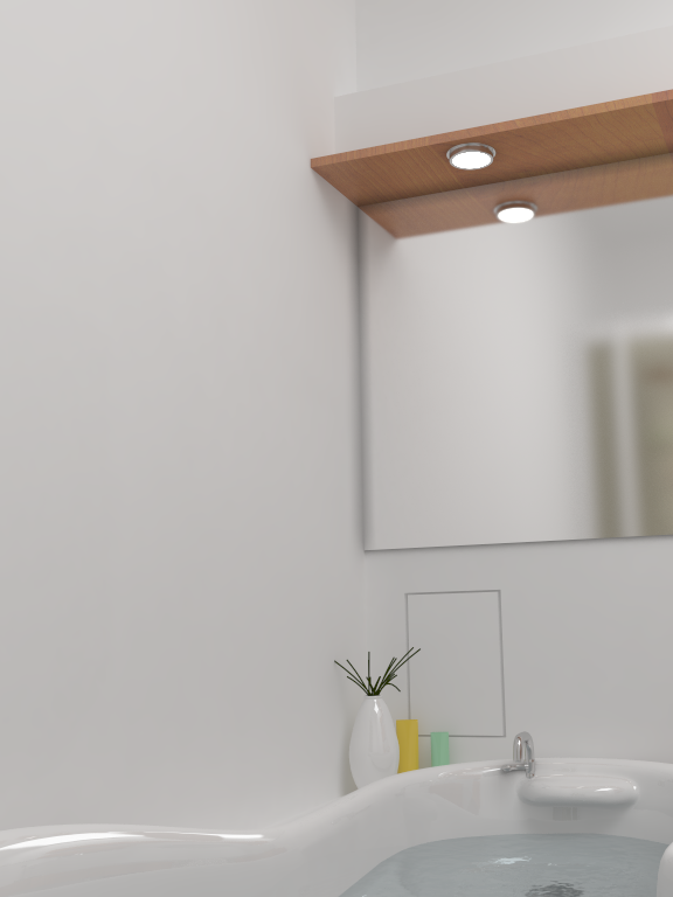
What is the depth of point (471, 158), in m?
2.368
